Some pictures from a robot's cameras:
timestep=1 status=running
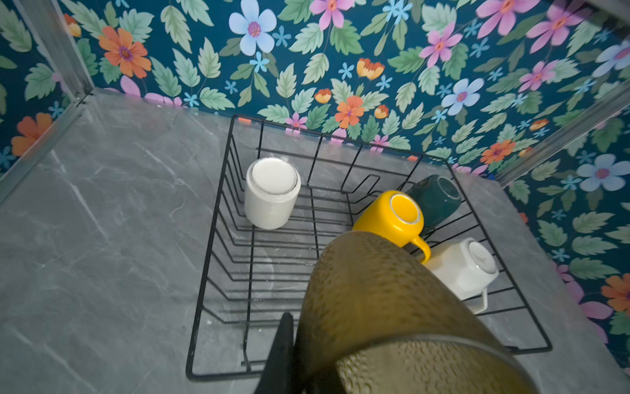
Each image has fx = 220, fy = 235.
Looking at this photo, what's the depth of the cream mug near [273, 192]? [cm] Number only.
31.6

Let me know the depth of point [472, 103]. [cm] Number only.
55.8

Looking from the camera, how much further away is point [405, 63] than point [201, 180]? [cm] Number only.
7.2

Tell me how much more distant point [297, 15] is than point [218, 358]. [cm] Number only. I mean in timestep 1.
13.1

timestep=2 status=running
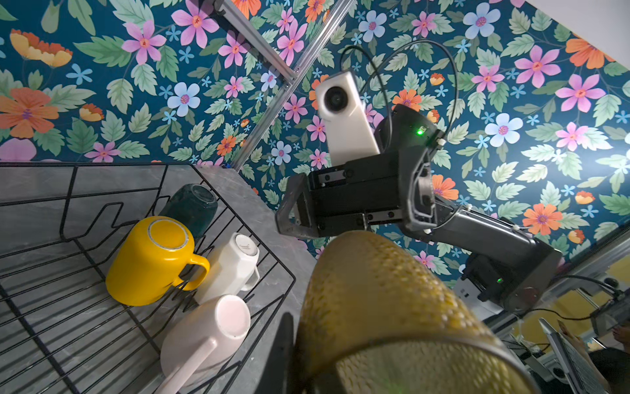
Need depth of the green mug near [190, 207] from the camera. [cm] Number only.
36.4

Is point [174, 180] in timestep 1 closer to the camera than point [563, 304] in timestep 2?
Yes

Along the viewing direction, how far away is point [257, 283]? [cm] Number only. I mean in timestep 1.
33.5

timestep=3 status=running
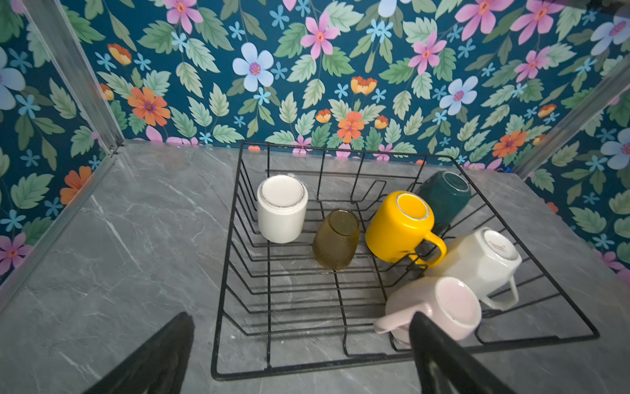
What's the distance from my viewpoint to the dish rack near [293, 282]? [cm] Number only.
36.4

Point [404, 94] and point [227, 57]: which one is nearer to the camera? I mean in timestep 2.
point [227, 57]

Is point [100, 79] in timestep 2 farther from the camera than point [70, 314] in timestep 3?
Yes

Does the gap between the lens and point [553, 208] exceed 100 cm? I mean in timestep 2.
No

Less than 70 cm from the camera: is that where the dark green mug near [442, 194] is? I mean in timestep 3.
Yes

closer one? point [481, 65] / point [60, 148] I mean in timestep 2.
point [60, 148]

